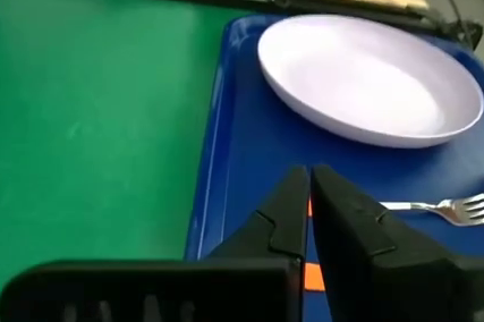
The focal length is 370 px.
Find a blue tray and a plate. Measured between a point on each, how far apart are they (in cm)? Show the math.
Blue tray: pixel (262, 140), depth ≈ 33.3 cm
Plate: pixel (357, 74), depth ≈ 44.8 cm
Difference in the image plane ≈ 13.1 cm
Depth difference = 44.8 - 33.3 = 11.5 cm
Straight-line distance = √(difference in the image plane² + depth difference²) = √(13.1² + 11.5²) = 17.4 cm
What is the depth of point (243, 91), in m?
0.385
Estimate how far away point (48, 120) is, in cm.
31.1
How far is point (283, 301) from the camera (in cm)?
3.5
